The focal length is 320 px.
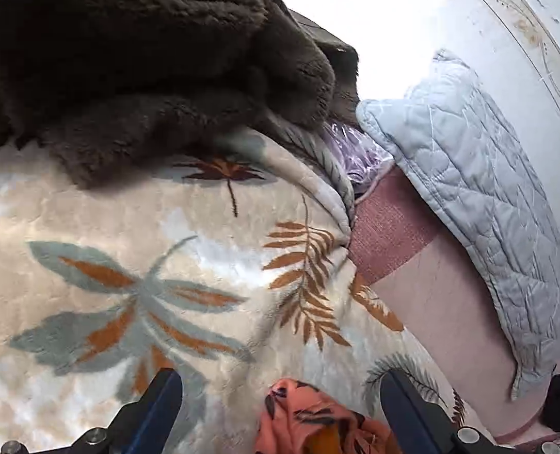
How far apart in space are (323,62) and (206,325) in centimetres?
33.6

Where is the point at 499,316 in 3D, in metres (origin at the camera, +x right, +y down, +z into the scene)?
(0.334, 0.118, 0.381)

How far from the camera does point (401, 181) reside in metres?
0.452

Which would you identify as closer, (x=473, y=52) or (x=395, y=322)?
(x=395, y=322)

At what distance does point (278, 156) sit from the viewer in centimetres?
34.6

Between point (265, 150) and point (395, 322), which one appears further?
point (395, 322)

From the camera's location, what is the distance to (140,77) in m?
0.215

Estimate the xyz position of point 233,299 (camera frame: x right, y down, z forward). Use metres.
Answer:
(-0.036, 0.055, 0.237)

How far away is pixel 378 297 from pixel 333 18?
22.73 inches

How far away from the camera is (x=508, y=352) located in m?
0.445

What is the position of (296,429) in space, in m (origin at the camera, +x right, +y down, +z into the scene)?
(0.011, 0.133, 0.179)

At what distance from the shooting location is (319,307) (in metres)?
0.320

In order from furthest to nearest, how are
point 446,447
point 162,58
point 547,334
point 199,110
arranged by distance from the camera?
point 547,334 → point 199,110 → point 162,58 → point 446,447

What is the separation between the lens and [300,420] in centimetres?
18.5

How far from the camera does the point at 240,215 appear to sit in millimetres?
299

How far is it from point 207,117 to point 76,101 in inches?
4.62

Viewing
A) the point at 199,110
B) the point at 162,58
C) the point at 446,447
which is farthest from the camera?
the point at 199,110

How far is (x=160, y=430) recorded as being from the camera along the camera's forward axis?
79 mm

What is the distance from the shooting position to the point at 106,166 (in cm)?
20.7

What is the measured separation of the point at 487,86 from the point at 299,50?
1.522ft

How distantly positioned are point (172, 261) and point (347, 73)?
0.441m

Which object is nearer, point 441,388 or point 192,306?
point 192,306

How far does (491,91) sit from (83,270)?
2.454ft
